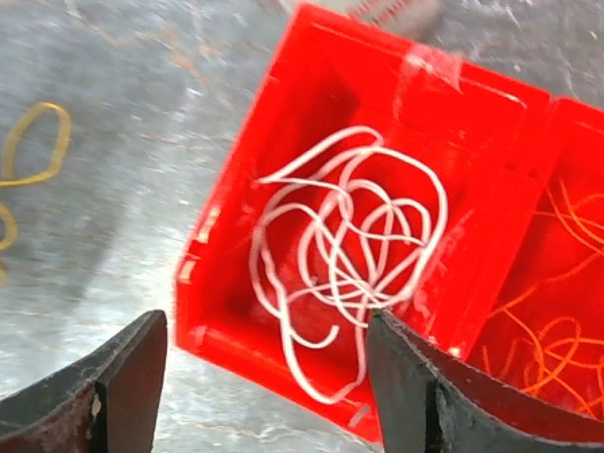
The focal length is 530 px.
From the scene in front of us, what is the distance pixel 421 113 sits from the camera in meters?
0.278

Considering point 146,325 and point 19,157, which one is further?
point 19,157

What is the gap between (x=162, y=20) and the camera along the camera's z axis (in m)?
0.336

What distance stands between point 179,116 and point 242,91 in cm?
4.1

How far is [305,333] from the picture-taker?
11.76 inches

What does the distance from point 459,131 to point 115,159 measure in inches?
8.01

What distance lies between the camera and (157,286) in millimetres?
315

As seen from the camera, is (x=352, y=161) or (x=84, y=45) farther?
(x=84, y=45)

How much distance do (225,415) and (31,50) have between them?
266 millimetres

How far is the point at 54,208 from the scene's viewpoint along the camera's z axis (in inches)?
12.86

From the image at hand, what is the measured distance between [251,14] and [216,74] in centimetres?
4.3

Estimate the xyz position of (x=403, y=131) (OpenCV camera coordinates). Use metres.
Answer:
(0.057, -0.054, 0.307)

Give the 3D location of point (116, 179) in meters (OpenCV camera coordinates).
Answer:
(-0.116, -0.029, 0.325)

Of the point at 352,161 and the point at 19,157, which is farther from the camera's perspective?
the point at 19,157

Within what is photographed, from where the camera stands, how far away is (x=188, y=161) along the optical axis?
0.323 meters

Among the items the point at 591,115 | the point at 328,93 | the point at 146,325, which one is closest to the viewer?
the point at 146,325

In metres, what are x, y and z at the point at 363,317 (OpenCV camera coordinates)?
(0.034, 0.051, 0.293)

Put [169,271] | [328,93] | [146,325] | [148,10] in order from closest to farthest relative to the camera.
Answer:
[146,325] → [328,93] → [169,271] → [148,10]

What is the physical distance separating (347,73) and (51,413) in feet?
0.728

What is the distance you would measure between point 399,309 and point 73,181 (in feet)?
0.705

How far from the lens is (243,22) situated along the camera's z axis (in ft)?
1.087

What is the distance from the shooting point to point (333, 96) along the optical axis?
297mm

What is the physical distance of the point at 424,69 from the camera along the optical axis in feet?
0.778
